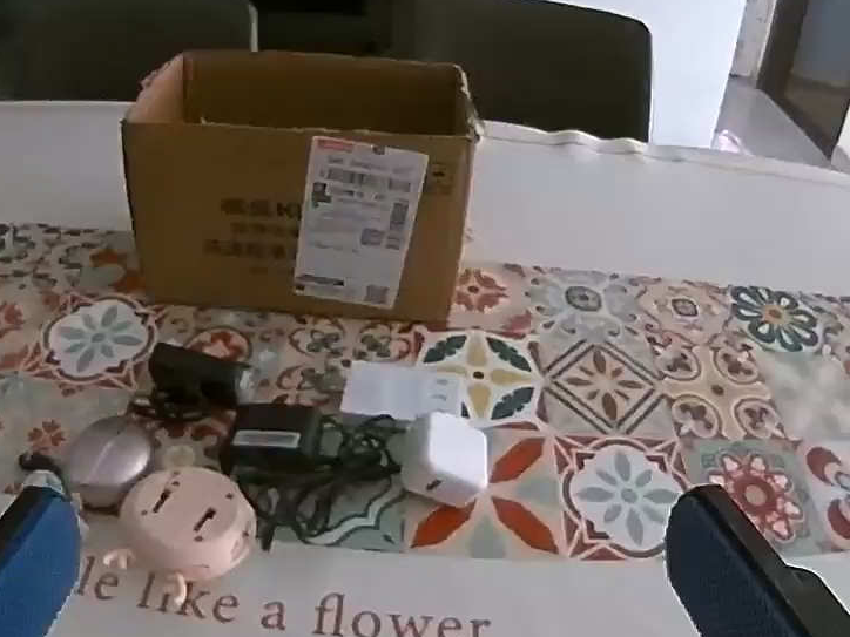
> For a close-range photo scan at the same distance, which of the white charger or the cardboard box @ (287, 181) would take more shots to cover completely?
The cardboard box.
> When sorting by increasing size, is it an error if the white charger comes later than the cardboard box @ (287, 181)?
Yes.
